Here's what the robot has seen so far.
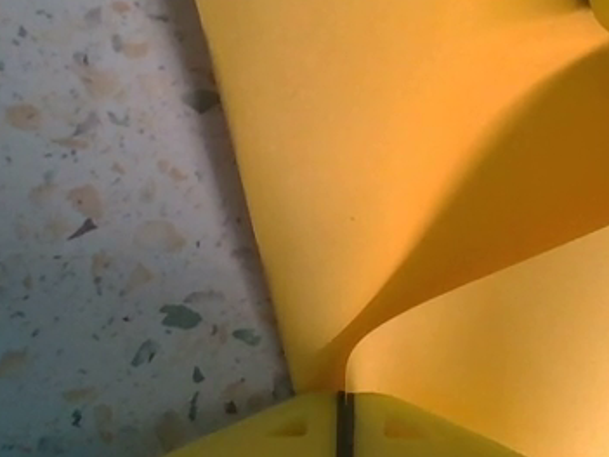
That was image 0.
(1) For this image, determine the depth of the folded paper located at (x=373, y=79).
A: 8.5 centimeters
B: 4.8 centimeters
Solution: A
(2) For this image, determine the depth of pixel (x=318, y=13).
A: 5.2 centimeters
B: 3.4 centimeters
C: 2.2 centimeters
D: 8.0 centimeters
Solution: D
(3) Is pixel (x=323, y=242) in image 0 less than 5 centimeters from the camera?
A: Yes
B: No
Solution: B
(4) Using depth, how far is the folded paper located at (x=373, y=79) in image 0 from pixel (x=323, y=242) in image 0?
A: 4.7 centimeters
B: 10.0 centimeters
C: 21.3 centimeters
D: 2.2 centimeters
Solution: D
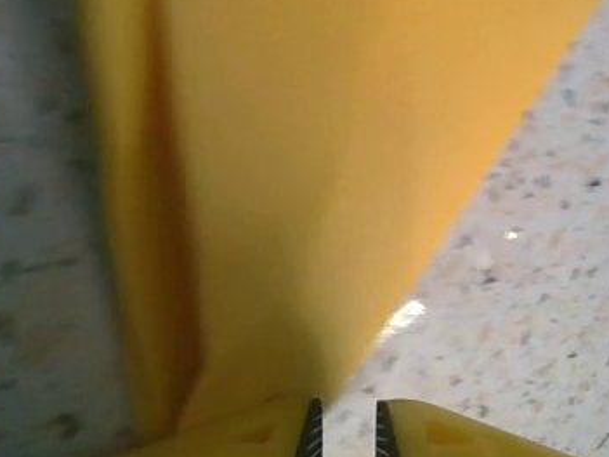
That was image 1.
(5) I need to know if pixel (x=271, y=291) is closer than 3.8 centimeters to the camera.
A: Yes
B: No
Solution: B
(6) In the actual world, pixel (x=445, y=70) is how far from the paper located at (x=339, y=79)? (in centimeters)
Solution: 1.8 centimeters
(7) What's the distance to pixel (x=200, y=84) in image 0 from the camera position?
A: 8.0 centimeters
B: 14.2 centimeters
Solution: A
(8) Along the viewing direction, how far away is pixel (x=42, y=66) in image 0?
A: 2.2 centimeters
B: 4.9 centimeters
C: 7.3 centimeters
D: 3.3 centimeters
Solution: C
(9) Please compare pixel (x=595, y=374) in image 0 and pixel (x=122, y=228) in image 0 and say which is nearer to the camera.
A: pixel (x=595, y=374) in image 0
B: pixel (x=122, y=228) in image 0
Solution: B
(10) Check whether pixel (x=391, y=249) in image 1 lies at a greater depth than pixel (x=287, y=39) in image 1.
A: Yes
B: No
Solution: A
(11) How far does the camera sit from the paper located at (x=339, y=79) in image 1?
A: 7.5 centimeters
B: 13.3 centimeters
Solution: A
